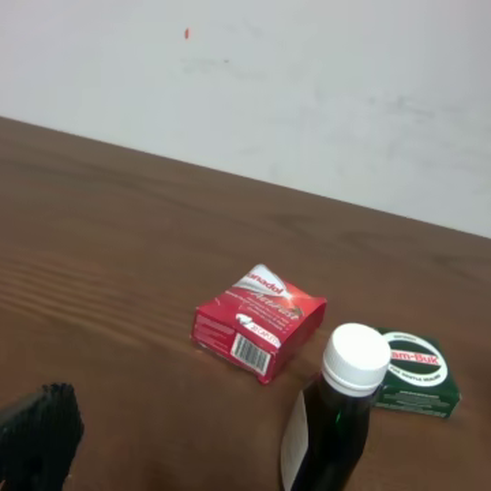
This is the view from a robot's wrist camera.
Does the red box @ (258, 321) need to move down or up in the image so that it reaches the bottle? down
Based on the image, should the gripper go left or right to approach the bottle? right
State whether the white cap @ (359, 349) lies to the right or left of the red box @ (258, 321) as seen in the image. right
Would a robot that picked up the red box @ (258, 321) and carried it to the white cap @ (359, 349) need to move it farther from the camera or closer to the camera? closer
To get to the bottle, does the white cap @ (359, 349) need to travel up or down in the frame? down
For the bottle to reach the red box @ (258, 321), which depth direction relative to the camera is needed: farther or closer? farther
